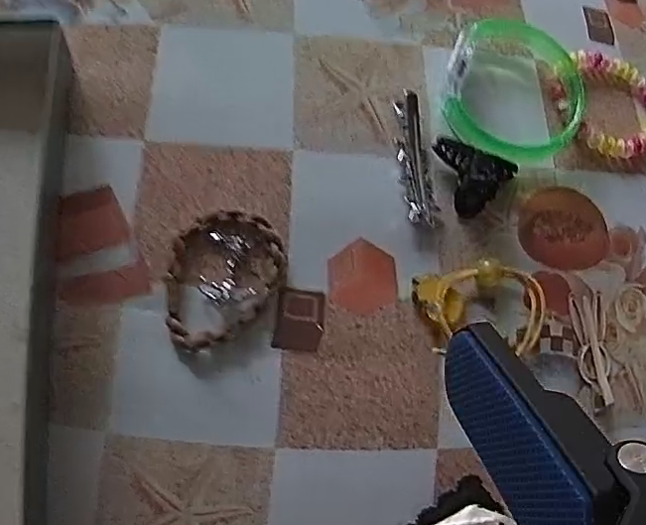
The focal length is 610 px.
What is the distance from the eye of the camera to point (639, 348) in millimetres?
287

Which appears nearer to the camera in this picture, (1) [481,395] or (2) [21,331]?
(1) [481,395]

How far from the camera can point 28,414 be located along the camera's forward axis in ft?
0.64

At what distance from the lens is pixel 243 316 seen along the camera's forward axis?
0.24 meters

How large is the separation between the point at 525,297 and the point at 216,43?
183 millimetres

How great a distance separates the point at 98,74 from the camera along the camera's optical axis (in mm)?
243

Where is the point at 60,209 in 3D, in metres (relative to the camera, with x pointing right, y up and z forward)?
(-0.105, 0.019, 0.229)

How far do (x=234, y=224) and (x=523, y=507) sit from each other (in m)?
0.18

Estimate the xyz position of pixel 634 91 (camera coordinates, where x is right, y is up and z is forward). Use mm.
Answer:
(185, 87, 314)

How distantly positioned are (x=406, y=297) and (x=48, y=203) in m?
0.15

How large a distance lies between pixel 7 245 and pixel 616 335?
28.4cm

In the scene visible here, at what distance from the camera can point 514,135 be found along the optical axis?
0.29 metres

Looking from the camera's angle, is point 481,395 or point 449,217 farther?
point 449,217

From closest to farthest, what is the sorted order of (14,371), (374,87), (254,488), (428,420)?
(14,371) < (254,488) < (428,420) < (374,87)

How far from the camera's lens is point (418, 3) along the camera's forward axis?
0.29m

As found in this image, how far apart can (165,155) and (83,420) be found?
11.3 centimetres

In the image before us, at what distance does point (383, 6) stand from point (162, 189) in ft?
0.47

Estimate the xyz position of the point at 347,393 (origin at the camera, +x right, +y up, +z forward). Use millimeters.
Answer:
(11, -53, 246)

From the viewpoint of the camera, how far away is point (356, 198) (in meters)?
0.26

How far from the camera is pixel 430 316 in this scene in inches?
10.18

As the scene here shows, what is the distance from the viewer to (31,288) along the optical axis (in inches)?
7.79

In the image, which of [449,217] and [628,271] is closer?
[449,217]

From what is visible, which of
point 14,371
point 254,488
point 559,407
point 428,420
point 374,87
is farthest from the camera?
point 374,87
